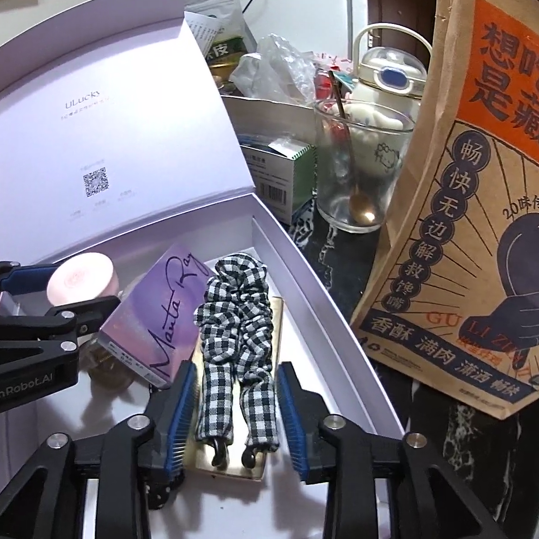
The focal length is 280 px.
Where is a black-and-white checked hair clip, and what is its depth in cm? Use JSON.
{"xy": [236, 303], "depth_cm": 13.0}
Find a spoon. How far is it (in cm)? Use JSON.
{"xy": [355, 167], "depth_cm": 19.8}
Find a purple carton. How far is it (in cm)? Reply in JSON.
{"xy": [161, 321], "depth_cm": 15.6}
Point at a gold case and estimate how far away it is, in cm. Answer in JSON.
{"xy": [237, 465], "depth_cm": 10.7}
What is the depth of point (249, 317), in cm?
12.5
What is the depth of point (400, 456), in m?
0.062
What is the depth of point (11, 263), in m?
0.140
